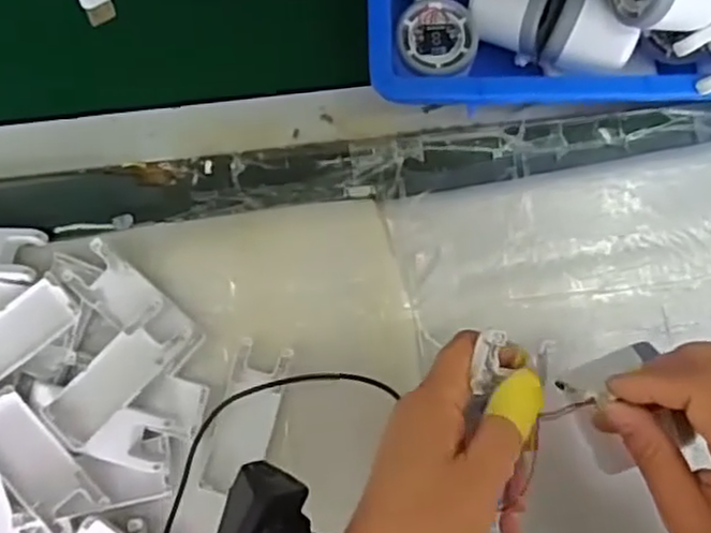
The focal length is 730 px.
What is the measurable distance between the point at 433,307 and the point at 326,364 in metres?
0.09

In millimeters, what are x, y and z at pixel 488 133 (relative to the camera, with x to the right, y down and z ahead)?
(100, -100, 533)

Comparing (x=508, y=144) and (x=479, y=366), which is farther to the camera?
(x=508, y=144)

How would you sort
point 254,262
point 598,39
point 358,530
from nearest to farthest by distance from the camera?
point 358,530, point 598,39, point 254,262

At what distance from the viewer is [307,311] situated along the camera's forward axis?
20.13 inches

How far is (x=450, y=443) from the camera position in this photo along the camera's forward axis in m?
0.33

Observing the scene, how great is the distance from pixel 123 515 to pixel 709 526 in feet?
1.21

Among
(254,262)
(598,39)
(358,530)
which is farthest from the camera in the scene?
(254,262)

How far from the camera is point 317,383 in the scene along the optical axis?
1.680 feet

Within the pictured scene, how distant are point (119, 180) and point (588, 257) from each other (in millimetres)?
351

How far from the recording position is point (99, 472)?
504mm

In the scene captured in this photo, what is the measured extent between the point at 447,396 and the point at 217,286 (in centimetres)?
23.0

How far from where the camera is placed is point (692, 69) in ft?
1.73

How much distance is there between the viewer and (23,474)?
19.45 inches

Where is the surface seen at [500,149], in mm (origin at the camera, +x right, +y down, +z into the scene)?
(111, -90, 543)

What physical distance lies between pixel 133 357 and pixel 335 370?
0.448ft

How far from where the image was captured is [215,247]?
51.9cm

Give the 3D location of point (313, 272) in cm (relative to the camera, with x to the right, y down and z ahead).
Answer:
(-2.8, 0.3, 51.2)

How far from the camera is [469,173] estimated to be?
0.53m

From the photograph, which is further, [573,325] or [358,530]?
[573,325]

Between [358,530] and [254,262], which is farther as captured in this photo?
[254,262]

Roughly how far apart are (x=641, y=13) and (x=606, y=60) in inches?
1.74

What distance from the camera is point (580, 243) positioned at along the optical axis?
52.7 cm
